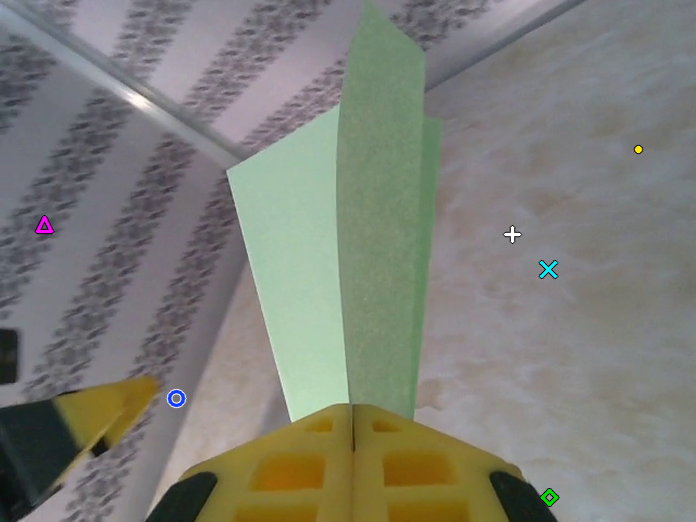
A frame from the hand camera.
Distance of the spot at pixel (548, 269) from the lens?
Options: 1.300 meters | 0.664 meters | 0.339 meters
0.339 meters
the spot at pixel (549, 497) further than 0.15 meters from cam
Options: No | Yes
Yes
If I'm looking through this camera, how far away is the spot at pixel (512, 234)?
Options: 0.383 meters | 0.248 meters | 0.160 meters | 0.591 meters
0.383 meters
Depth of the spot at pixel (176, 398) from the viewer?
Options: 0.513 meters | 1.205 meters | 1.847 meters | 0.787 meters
0.787 meters
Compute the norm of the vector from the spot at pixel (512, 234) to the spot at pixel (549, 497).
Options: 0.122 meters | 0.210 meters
0.210 meters
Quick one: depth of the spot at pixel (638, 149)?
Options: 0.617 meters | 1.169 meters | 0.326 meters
0.326 meters
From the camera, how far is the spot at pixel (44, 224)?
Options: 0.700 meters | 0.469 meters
0.700 meters
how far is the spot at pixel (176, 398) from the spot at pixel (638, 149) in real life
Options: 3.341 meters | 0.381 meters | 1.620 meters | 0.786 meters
0.786 meters
